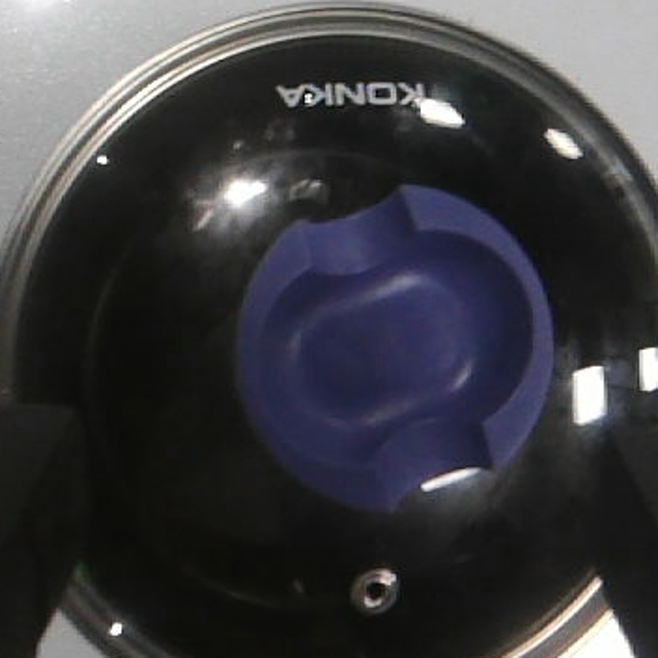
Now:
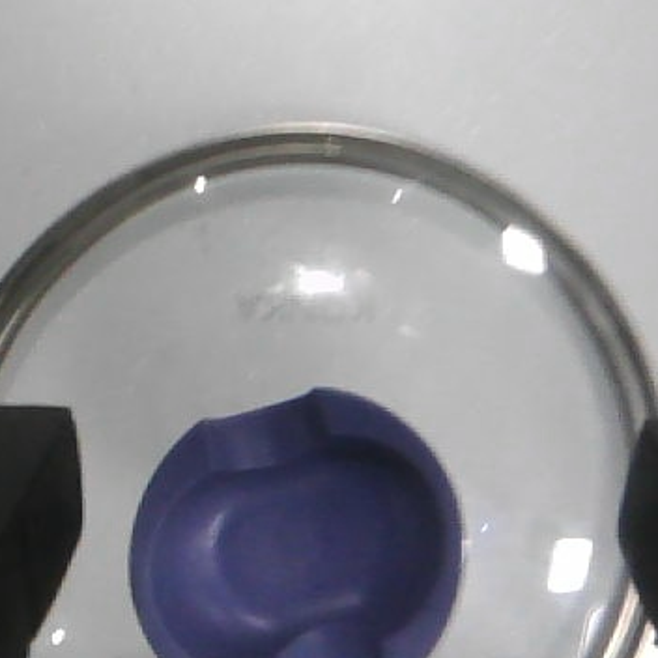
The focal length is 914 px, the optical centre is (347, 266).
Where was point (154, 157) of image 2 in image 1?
out of view
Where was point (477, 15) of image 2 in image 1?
out of view
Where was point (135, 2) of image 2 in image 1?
out of view
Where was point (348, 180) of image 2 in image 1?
out of view
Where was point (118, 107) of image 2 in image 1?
out of view
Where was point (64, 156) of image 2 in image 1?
out of view
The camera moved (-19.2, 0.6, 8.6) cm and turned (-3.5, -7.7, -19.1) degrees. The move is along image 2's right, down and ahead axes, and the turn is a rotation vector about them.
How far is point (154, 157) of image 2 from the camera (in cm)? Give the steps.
Same point in image 1: out of view, so can't triangulate
Depth by eye ≈ 21.8 cm
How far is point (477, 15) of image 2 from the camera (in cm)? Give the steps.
Same point in image 1: out of view, so can't triangulate
Depth by eye ≈ 22.0 cm
